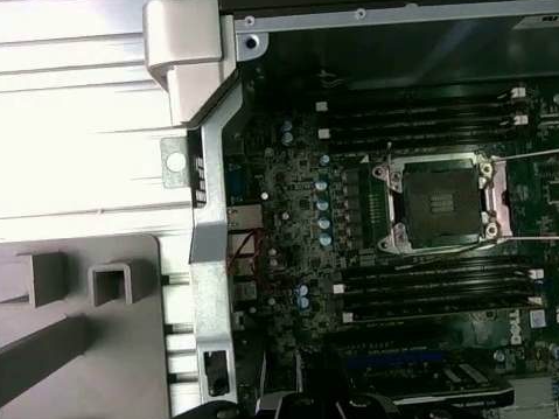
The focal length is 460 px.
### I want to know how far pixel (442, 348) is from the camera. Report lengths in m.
roughly 0.352 meters

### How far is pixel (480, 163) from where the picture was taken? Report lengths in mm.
roughly 349 millimeters

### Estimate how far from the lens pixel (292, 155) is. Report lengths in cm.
roughly 35.4 centimeters

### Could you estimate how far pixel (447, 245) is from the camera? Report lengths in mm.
roughly 350 millimeters

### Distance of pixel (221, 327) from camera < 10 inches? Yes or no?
yes

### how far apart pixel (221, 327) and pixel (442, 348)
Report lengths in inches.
roughly 8.6 inches

